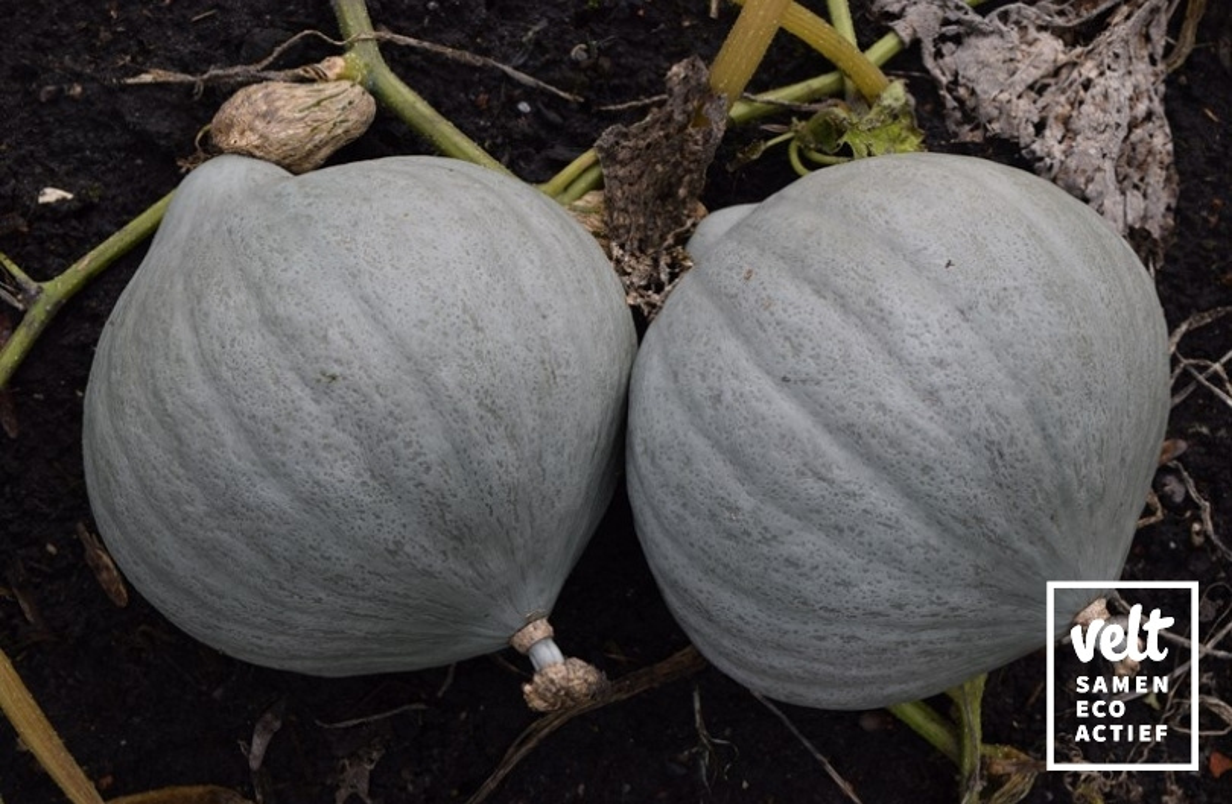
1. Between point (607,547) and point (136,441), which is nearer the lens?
point (136,441)
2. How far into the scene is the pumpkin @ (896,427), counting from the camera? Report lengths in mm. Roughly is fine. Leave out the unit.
779
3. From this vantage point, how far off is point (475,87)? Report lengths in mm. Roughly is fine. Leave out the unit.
1028
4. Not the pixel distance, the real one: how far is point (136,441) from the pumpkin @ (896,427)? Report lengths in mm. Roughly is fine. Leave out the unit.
327
